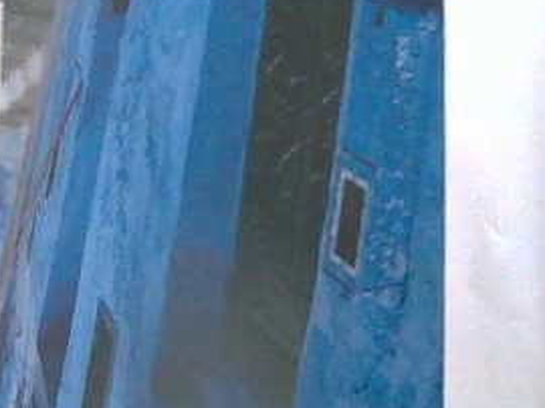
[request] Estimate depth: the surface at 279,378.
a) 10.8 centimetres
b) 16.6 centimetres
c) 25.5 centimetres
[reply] a
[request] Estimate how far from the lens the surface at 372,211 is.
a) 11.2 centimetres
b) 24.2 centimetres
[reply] a
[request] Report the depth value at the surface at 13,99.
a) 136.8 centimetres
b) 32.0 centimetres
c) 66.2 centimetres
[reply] b
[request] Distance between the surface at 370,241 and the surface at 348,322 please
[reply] 1.2 centimetres.
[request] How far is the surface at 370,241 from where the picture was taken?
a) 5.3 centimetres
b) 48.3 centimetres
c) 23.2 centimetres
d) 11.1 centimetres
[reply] d
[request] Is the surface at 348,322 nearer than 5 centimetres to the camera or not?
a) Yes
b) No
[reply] b
